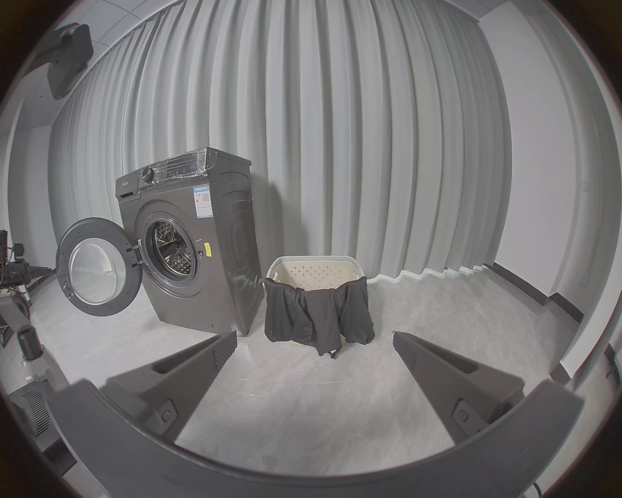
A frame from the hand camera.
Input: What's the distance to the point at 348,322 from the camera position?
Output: 599 millimetres.
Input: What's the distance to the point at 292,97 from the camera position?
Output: 832 millimetres.
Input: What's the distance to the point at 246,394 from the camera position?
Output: 494 millimetres.
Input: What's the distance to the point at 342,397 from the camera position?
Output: 492 millimetres.
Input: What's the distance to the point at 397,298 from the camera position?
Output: 1036 millimetres.
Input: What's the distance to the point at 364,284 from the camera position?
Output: 597 millimetres.
